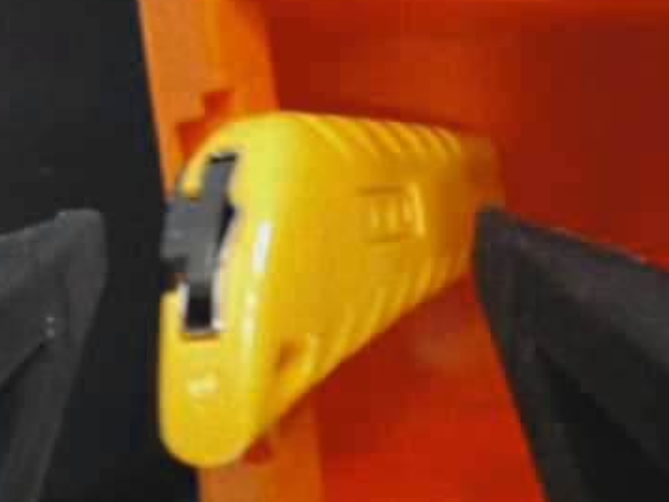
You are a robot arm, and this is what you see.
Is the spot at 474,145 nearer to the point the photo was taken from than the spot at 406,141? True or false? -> false
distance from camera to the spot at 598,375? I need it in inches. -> 5
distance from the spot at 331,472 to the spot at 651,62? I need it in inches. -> 5
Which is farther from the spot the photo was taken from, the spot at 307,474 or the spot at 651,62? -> spot at 651,62
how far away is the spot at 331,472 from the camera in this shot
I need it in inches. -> 8
